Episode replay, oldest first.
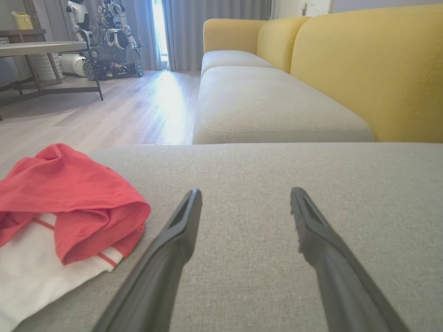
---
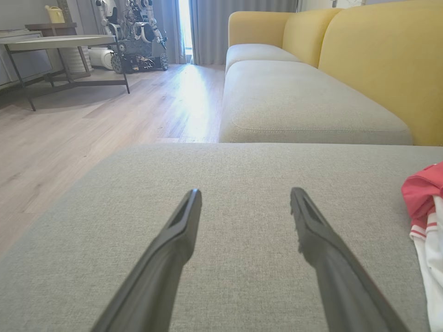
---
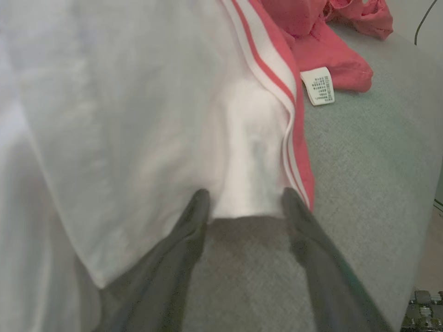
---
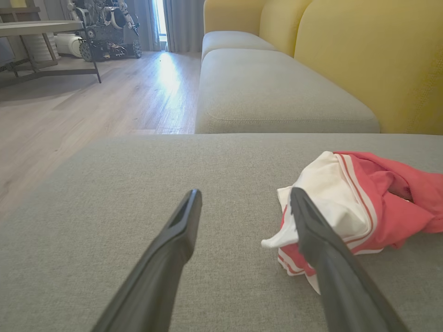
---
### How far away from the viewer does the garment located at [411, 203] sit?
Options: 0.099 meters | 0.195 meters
0.195 meters

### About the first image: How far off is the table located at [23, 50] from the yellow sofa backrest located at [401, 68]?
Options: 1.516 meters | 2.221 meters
2.221 meters

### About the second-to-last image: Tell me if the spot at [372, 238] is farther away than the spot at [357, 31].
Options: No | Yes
No

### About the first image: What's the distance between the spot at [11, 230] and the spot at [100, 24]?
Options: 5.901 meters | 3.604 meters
3.604 meters

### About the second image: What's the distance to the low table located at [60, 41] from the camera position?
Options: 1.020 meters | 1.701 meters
1.701 meters

